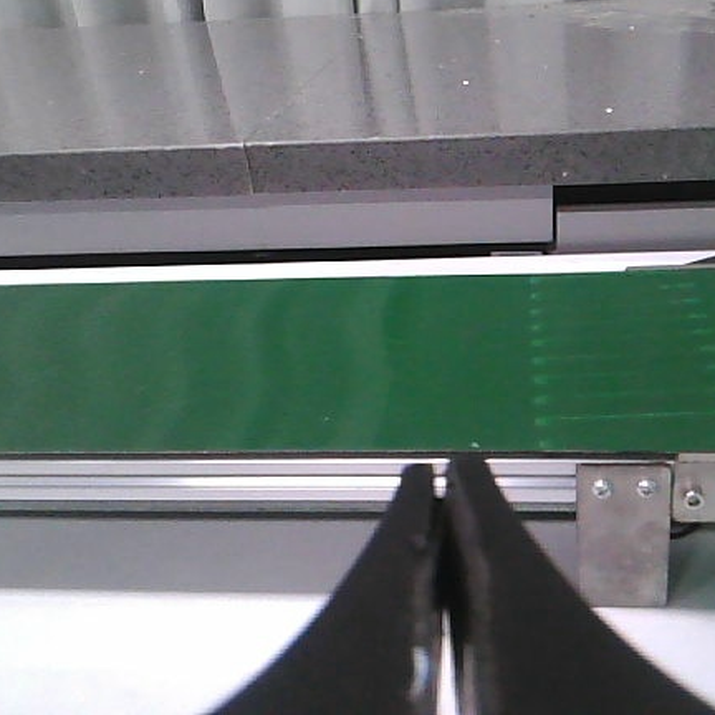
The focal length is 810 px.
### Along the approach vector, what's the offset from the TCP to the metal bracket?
156 millimetres

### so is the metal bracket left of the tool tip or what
no

